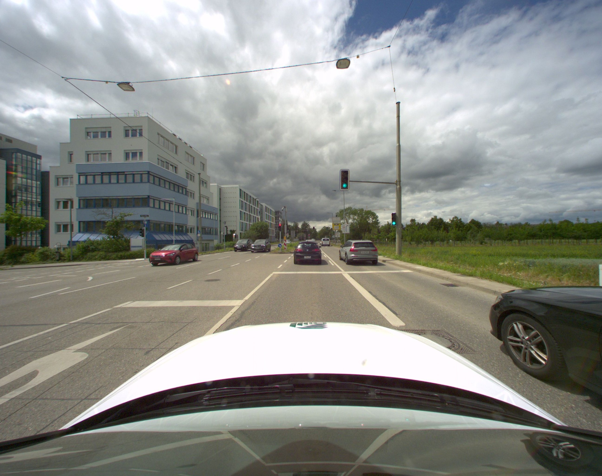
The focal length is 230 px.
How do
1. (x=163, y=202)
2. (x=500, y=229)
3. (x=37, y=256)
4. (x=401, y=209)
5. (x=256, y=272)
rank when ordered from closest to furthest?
1. (x=256, y=272)
2. (x=401, y=209)
3. (x=37, y=256)
4. (x=163, y=202)
5. (x=500, y=229)

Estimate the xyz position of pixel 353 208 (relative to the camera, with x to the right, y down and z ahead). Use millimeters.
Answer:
(16961, -9587, 78509)

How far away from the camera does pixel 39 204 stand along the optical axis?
156ft

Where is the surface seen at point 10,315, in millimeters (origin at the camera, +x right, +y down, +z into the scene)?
(-6641, 1741, 5071)

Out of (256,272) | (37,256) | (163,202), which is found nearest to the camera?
(256,272)

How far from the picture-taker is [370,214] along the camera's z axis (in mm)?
76415

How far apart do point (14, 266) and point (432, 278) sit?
116ft

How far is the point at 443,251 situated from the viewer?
88.7 feet

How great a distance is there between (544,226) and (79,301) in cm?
7825

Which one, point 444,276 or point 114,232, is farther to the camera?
point 114,232

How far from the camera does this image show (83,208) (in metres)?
34.4

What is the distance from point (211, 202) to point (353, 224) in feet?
139

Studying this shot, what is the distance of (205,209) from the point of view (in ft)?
168

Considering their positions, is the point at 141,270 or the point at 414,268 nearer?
the point at 414,268

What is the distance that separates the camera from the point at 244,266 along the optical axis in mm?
13016

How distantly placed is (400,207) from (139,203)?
140 feet

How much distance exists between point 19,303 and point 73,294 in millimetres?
1082

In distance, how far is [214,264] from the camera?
14.7 meters

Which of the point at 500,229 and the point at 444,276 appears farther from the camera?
the point at 500,229

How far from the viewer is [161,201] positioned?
120 feet

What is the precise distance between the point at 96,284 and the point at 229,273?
489cm

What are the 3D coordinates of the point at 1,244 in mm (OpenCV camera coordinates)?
(-53751, 1387, 39920)

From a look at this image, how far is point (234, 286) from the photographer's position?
7.40 metres
